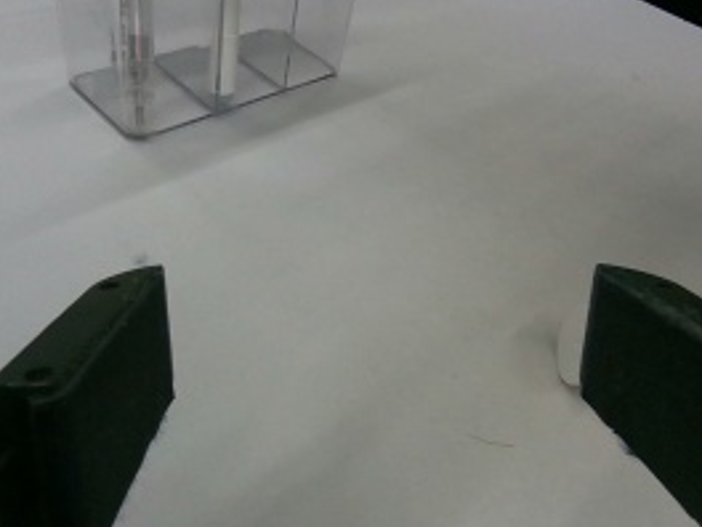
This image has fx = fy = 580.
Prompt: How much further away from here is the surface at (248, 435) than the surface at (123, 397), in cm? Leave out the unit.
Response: 8.3

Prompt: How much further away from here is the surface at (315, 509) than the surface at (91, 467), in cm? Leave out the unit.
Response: 8.2

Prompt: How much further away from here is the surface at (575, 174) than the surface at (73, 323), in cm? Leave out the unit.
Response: 21.4

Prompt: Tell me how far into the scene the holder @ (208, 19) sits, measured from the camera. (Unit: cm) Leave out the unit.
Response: 22.5

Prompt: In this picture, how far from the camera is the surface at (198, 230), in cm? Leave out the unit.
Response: 21.2

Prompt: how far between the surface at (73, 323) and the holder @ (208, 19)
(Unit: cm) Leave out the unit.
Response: 18.2

